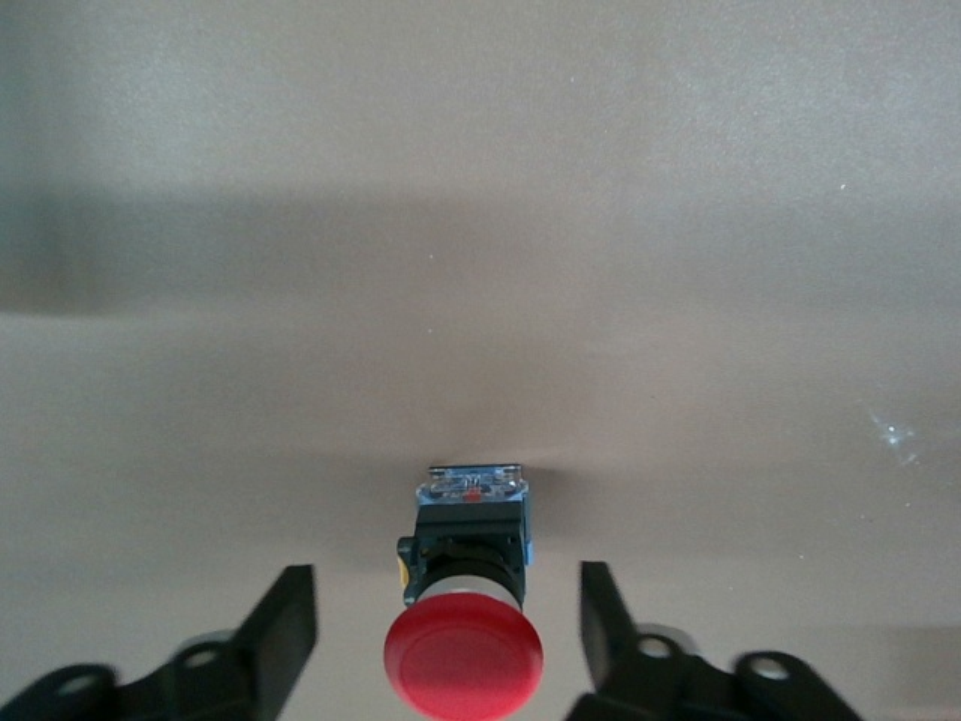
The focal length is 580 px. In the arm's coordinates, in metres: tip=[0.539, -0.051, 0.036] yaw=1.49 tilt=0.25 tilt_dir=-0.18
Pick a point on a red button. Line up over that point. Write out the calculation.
Red button: pixel (464, 660)
Going straight down, the gripper lands at: (448, 587)
Gap right in the image ≈ 0.006 m
Gap up in the image ≈ 0.000 m
Image right, in the arm's axes = (cos(yaw), sin(yaw)) = (cos(1.49), sin(1.49)) = (0.081, 0.997)
Image up, in the arm's axes = (-sin(yaw), cos(yaw)) = (-0.997, 0.081)
Move = gap right × image right + gap up × image up = 0.006 × (0.081, 0.997) + 0.000 × (-0.997, 0.081) = (0.000, 0.006) m
Target = tip + move = (0.539, -0.051) + (0.000, 0.006) = (0.539, -0.045) m
Distance to move = √(0.000² + 0.006²) = 0.006 m
Lined up before the move (within 0.02 m)? 0.006 < 0.02, so yes
